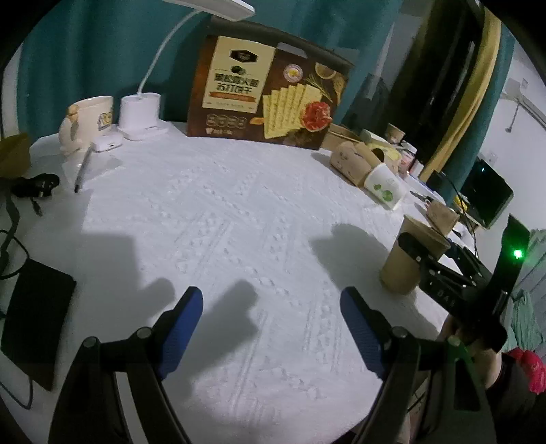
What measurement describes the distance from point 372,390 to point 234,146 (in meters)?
0.434

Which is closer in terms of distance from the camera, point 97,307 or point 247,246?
point 97,307

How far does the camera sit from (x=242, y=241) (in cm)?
22.1

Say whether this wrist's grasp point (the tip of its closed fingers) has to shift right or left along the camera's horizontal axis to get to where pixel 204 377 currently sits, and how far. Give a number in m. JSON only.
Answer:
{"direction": "left", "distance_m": 0.047}

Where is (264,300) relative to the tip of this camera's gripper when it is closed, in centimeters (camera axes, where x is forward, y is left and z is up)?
(5.1, 0.5, -2.5)

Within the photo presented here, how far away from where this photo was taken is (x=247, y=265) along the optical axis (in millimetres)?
203

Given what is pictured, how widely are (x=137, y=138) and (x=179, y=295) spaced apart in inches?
12.72

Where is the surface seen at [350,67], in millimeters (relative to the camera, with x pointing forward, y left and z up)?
(348, -186, 385)

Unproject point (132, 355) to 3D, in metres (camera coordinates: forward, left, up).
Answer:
(0.055, 0.051, -0.045)

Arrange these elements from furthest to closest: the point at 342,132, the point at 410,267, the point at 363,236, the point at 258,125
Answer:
1. the point at 342,132
2. the point at 258,125
3. the point at 363,236
4. the point at 410,267

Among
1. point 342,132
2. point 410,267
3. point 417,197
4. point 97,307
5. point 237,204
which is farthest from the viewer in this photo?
point 342,132

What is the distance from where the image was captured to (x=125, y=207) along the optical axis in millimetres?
199

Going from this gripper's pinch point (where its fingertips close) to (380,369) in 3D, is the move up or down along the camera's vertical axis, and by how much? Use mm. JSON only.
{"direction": "down", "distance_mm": 18}

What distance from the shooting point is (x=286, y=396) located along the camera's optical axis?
0.409 feet

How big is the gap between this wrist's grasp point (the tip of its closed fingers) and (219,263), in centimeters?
8.0

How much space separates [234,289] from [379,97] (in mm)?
1486

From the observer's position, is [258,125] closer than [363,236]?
No

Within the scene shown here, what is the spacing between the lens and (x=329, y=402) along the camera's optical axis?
0.126m

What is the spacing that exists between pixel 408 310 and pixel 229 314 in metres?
0.225

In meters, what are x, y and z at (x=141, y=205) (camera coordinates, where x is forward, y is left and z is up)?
(0.209, 0.150, 0.032)

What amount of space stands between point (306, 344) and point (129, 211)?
0.227 metres

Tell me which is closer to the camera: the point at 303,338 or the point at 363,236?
the point at 303,338

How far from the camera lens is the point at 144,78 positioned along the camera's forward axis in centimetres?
27.3

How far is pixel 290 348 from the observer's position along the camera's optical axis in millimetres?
155

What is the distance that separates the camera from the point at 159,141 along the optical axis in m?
0.325

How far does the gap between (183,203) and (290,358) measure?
202 mm

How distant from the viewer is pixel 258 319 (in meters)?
0.166
